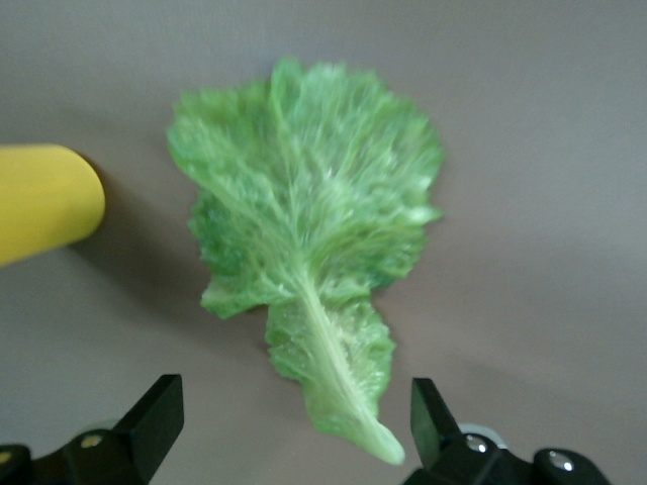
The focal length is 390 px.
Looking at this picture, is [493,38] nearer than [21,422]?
Yes

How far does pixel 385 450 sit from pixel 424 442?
0.038m

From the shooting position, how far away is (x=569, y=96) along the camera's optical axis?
158 millimetres

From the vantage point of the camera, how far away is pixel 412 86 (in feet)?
0.537

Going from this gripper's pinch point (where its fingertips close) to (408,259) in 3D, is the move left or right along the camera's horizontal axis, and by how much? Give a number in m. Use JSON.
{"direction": "right", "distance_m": 0.049}

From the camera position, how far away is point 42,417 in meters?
0.235

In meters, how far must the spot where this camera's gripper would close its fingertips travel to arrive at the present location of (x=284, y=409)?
0.058

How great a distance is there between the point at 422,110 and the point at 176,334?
166mm

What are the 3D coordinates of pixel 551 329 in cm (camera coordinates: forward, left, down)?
(18.3, -10.6, 4.0)

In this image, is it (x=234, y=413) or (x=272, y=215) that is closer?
(x=272, y=215)

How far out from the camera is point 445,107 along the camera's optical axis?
0.164 metres

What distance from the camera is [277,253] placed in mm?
167

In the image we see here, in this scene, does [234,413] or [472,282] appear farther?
[234,413]

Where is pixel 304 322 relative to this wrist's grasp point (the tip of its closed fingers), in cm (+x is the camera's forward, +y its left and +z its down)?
(0.5, -0.2, -2.6)

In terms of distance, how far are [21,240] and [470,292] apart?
0.192 metres

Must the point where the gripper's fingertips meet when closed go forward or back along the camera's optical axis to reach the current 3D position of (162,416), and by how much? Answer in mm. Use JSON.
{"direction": "back", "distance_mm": 32}

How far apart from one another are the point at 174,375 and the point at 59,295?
0.366 feet

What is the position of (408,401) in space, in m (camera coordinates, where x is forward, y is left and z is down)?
(0.202, -0.043, 0.082)

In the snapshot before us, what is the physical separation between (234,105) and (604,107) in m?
0.153

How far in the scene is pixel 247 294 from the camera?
17.5 cm

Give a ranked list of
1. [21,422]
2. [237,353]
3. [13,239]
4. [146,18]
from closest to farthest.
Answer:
[13,239] → [146,18] → [237,353] → [21,422]

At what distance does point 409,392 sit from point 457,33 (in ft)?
0.549

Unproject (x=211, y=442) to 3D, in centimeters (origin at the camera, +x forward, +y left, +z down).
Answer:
(22.4, 6.6, 11.4)

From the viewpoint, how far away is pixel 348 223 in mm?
162

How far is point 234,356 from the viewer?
207mm

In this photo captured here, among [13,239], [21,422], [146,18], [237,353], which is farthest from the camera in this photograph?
[21,422]

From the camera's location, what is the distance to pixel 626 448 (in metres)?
0.194
